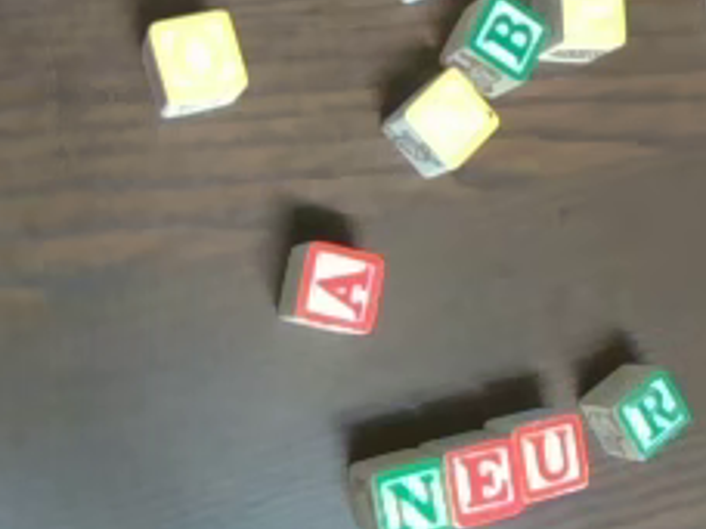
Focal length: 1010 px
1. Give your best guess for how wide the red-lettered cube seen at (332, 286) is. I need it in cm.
3.6 centimetres.
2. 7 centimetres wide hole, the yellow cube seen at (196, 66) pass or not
Yes.
